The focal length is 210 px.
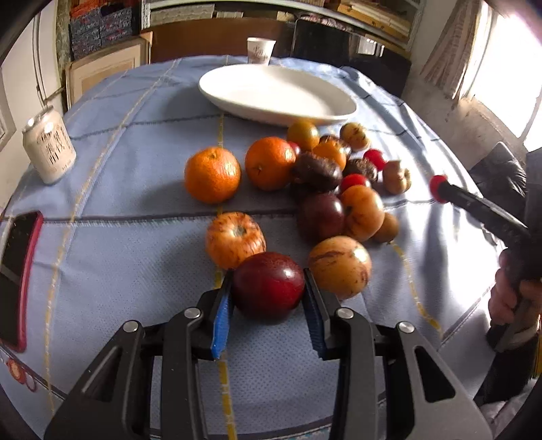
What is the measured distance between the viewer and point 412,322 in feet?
0.400

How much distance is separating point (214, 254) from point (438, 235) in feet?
0.787

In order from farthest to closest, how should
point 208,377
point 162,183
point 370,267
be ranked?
1. point 162,183
2. point 370,267
3. point 208,377

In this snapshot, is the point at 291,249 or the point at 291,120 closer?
the point at 291,249

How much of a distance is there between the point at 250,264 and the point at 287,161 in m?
0.096

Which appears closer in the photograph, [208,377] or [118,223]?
[208,377]

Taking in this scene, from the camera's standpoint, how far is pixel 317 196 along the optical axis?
148 millimetres

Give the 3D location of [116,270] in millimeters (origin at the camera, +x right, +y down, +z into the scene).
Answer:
(-115, 36, 126)

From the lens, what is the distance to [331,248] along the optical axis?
0.416 feet

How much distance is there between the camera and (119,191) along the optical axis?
0.547 ft

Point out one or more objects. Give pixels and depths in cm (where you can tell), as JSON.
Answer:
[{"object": "white can", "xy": [49, 149]}, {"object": "empty white oval plate", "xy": [237, 85], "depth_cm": 31.7}, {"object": "pink case", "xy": [15, 274]}, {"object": "dark red plum", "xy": [268, 284], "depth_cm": 9.6}]

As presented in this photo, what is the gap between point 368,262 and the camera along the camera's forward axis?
124 mm

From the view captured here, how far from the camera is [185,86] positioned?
32.1 cm

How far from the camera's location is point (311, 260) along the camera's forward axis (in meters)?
0.133

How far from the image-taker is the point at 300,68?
491mm

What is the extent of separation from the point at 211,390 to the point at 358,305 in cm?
11.5

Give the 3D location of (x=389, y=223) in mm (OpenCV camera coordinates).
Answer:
(106, 0, 160)

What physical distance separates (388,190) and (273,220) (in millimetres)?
149
